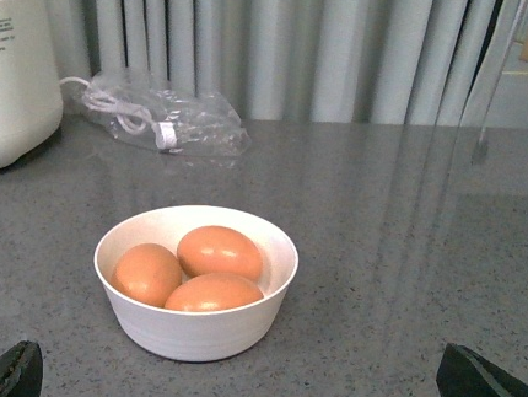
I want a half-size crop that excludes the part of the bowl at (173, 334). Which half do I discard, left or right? Left
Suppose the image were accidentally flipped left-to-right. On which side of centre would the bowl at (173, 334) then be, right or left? Right
